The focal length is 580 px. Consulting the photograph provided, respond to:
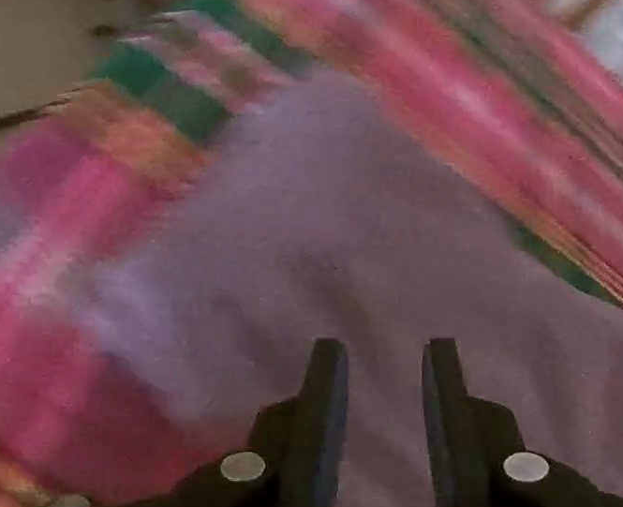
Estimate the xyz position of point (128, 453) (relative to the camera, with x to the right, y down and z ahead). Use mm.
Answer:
(-58, 63, 167)

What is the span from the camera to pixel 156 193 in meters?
0.22

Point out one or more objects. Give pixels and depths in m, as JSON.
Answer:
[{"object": "purple garment", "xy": [396, 223], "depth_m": 0.222}, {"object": "pink plaid bedcover", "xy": [21, 298], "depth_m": 0.171}]

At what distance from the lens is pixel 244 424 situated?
0.594 feet

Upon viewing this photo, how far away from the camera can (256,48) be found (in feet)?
0.97

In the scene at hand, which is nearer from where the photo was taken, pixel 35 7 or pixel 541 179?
pixel 541 179

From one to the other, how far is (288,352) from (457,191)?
0.11 meters

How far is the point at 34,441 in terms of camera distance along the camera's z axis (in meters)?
0.15

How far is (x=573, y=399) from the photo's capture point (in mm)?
244

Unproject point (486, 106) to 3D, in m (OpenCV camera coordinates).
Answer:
(0.129, -0.109, 0.403)

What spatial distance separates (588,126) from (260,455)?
53.4 cm

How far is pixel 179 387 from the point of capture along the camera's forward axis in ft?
0.59

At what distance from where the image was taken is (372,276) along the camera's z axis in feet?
0.69

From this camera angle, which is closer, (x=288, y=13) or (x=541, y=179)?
(x=288, y=13)

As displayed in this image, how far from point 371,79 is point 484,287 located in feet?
0.53

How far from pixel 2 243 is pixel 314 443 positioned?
14.0 centimetres

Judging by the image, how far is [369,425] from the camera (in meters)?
0.19

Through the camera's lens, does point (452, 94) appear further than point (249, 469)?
Yes
